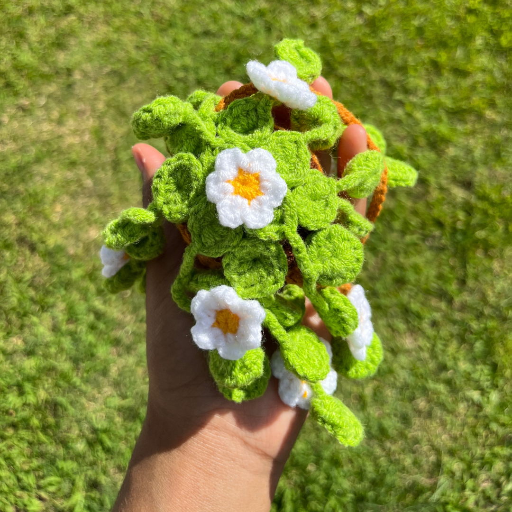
grip width for the orange yarn pot seen at <314, 164>: 9.1cm
range to the crochet flower pot seen at <264, 233>: 26.0cm
d(the crochet flower pot seen at <264, 233>, the orange yarn pot seen at <314, 164>): 4.9cm
the orange yarn pot seen at <314, 164> camera distance: 29.0cm
